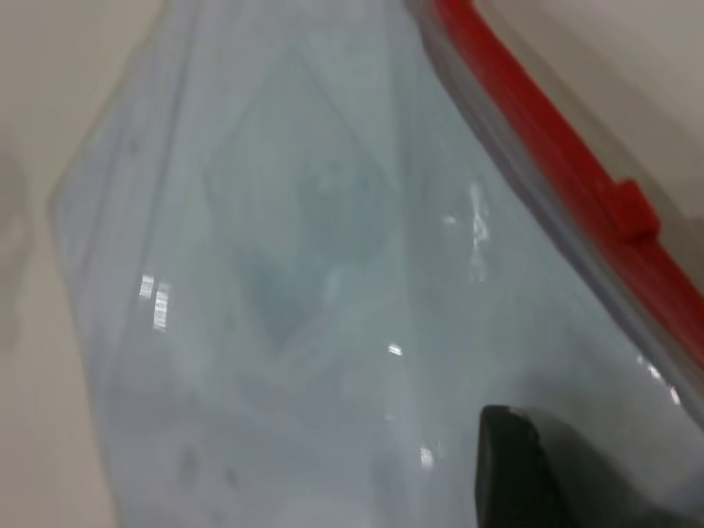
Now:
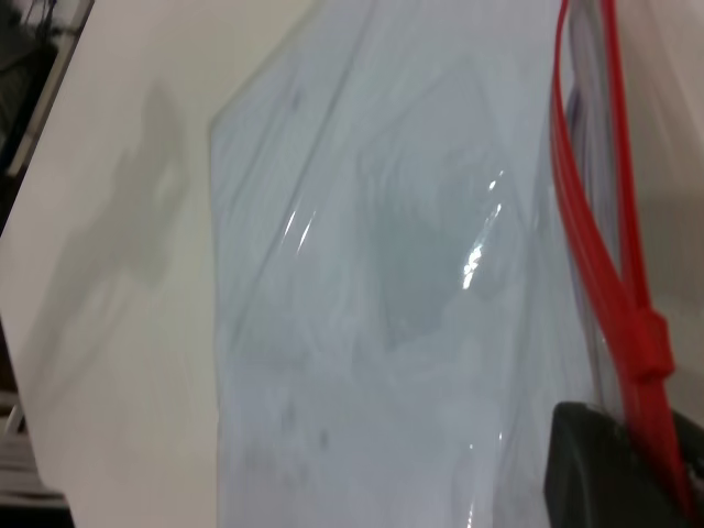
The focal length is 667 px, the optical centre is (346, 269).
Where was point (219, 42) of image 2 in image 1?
[59, 90]
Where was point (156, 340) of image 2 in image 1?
[18, 406]
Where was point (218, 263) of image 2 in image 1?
[73, 319]
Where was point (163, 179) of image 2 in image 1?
[14, 236]
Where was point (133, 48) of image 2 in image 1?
out of view
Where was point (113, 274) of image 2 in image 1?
out of view
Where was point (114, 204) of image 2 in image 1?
out of view
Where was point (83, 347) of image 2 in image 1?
out of view
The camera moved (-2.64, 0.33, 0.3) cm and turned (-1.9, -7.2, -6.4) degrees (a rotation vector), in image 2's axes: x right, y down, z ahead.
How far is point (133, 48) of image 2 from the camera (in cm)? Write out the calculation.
In image 1: out of view, so can't triangulate
Estimated depth: about 50.6 cm
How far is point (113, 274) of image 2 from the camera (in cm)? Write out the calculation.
In image 1: out of view, so can't triangulate
Estimated depth: about 43.2 cm
